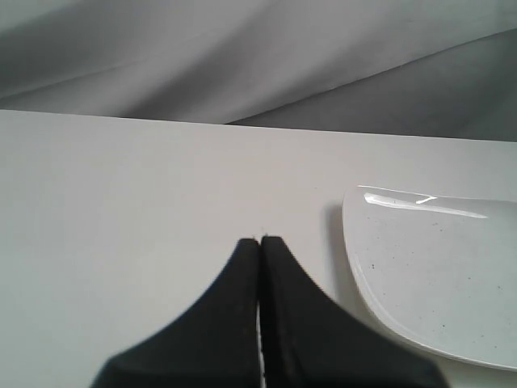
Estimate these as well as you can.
Operator: Do I correct left or right to get aligned with the plate at <433, 258>?
Robot: Right.
Operator: How far forward must the end effector still travel before its fingertips draw even with the plate at <433, 258>? (Unit: cm)
Robot: 25.7 cm.
